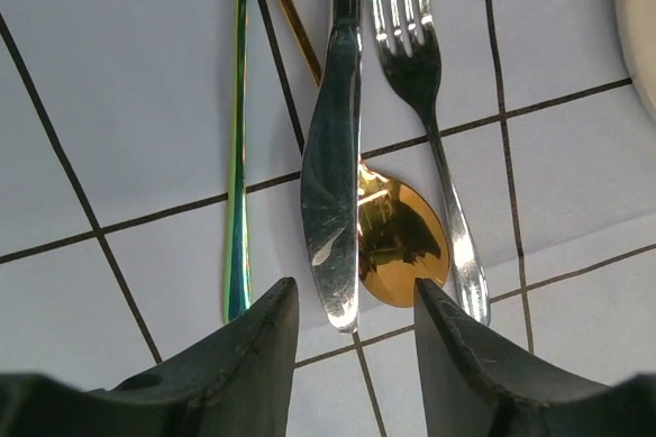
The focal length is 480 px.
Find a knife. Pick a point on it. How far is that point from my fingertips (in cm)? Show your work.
Where the fingertips would meet: pixel (355, 288), depth ≈ 14.9 cm
Knife: pixel (329, 156), depth ≈ 17.9 cm
Forward = object depth - fingertip depth = 17.9 - 14.9 = 3.0 cm
Right of the fingertips ≈ -1.0 cm
Down from the fingertips ≈ -4.5 cm
Straight-line distance = √(forward² + right² + down²) = √(3.0² + (-1.0)² + (-4.5)²) = 5.5 cm
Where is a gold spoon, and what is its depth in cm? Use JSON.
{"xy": [402, 239], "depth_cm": 19.0}
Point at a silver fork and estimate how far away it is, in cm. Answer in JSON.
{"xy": [412, 69], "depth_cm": 18.2}
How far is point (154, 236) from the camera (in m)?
0.183
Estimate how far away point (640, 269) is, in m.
0.237
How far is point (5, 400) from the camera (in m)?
0.032
